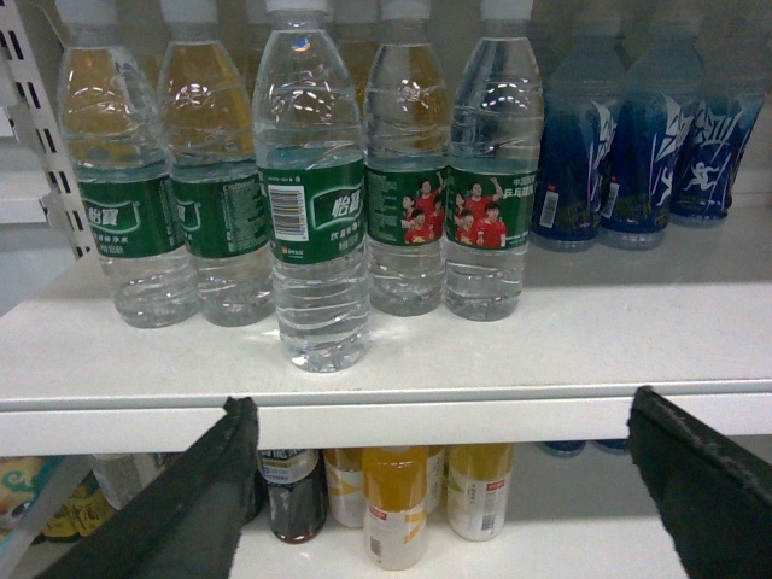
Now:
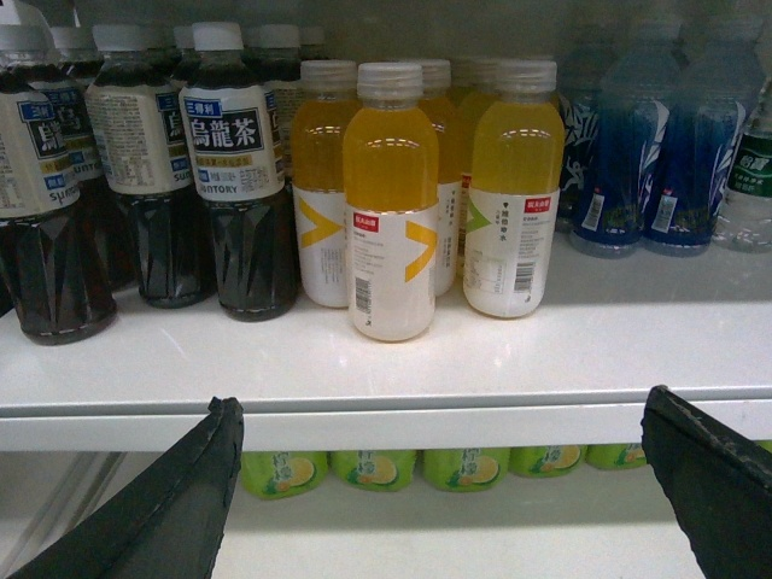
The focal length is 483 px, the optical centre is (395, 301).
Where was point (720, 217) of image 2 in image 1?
hidden
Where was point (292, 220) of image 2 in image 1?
[324, 483]
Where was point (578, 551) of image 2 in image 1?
out of view
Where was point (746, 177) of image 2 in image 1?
hidden
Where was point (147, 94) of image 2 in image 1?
hidden
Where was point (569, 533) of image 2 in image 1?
out of view
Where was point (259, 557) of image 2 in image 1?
out of view
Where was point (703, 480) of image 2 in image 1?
on the gripper
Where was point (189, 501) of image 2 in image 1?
on the gripper
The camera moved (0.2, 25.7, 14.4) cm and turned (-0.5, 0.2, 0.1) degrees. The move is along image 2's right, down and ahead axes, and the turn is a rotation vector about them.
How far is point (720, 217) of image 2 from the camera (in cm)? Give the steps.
Same point in image 1: hidden, so can't triangulate
Depth ≈ 49.5 cm
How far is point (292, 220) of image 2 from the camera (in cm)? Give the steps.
Same point in image 1: (324, 483)
Lens distortion: small
With the camera's turn undone = (324, 483) rotated by (0.5, -0.2, -0.1) degrees = (323, 478)
Parallax in y = 478 - 220 = 258 px
Pixels from centre = 478 - 301 = 177 px
Depth = (focal length × move down - pixels from centre × move ahead) / parallax = (483 × 25.7 - 177 × 14.4) / 258 = (12413.1 - 2548.8) / 258 = 9864.3 / 258 = 38.2 cm
